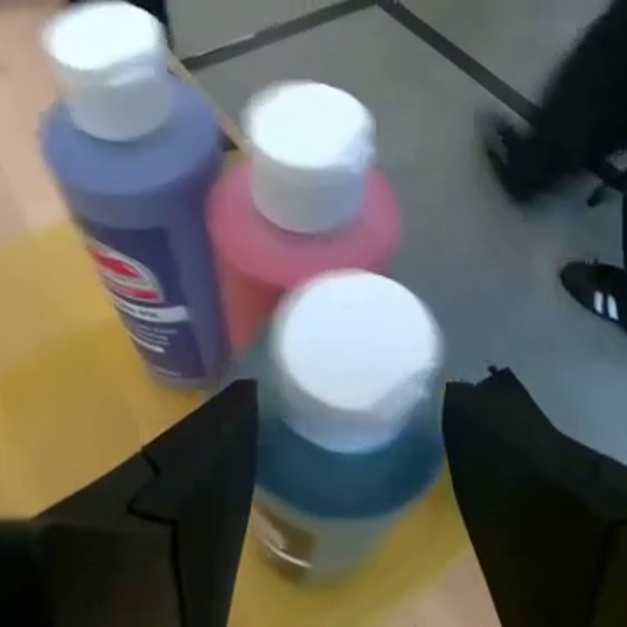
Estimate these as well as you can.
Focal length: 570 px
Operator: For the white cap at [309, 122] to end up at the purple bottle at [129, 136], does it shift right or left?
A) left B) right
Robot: A) left
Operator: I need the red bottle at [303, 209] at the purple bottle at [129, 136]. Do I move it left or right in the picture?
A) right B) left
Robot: B) left
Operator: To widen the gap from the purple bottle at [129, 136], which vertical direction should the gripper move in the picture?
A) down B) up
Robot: A) down
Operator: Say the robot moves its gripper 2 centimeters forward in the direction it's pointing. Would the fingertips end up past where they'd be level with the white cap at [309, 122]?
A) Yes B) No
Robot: B) No
